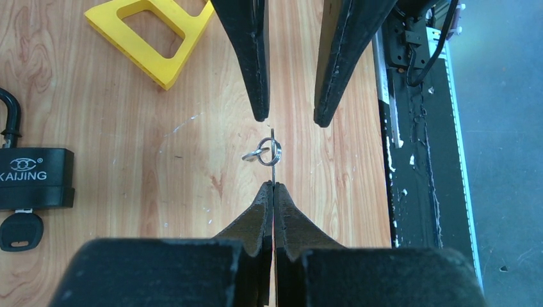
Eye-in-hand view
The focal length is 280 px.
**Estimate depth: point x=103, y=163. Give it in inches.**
Close to 9.8 in.

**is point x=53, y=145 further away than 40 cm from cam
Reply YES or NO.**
NO

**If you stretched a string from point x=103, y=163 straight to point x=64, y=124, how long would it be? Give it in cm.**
Estimated: 4.8 cm.

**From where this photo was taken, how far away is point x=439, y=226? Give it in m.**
Close to 0.349 m.

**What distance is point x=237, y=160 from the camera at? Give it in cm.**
About 28.8 cm.

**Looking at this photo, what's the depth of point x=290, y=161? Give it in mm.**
About 305 mm from the camera.

